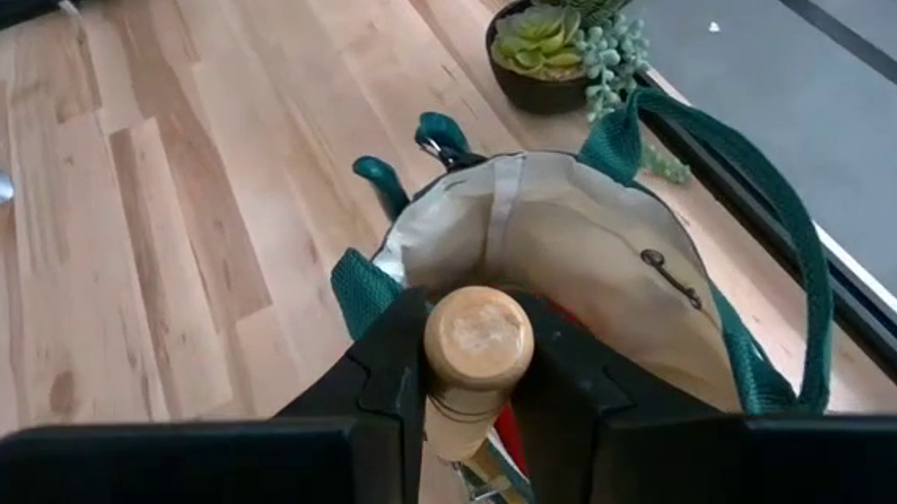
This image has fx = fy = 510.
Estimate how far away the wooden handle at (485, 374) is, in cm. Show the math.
Real size: about 1.4 cm
Opposite edges: (433, 374), (523, 374)
Size in the image = 523 - 433 = 90 px
Distance = focal length * real size / size in the image = 510 * 1.4 / 90 = 7.9 cm
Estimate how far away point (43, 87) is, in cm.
50.0
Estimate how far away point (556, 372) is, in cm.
7.1
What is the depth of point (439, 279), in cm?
25.9
